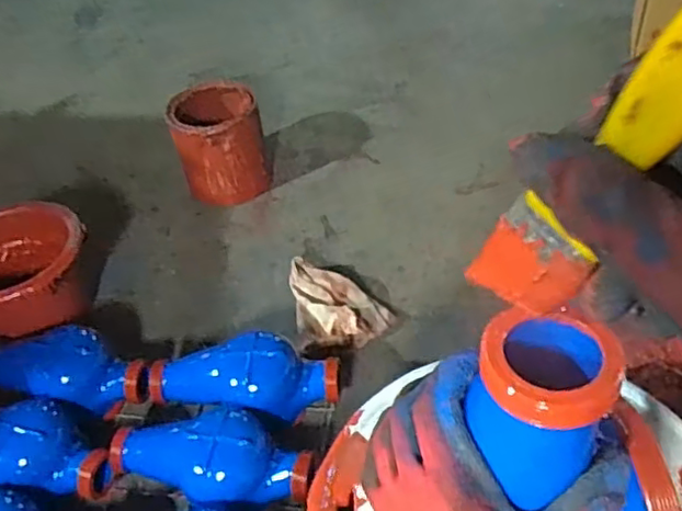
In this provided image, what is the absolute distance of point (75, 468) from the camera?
2.745 feet

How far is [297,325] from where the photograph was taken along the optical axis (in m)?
1.028

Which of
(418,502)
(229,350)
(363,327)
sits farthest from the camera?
(363,327)

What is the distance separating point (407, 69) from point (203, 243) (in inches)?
26.63

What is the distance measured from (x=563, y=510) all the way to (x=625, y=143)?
17.4 centimetres

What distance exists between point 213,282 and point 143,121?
1.872 feet

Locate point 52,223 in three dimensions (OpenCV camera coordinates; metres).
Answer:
(-0.495, -0.055, 1.164)

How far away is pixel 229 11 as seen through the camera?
1.874m

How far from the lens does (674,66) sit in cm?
17.0

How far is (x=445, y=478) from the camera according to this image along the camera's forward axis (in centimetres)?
29.5

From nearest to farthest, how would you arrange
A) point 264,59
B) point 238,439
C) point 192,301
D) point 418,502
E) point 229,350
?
point 418,502
point 238,439
point 229,350
point 192,301
point 264,59

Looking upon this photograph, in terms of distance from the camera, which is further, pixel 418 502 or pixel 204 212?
pixel 204 212

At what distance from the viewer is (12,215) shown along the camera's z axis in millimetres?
1113

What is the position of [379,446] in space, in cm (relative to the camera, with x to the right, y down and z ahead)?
(2.0, 9.6, 34.2)

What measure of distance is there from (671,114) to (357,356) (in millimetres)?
845

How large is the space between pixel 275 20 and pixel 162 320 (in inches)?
40.34

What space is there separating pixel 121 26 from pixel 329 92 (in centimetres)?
76.3

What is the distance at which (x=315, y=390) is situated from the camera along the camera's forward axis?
34.01 inches

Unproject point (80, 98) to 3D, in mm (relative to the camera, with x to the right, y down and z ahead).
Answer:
(-657, -397, 1712)

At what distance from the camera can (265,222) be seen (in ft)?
4.102

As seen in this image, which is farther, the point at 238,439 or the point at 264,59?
the point at 264,59

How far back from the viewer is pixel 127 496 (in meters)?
0.893

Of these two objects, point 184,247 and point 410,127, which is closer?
point 184,247
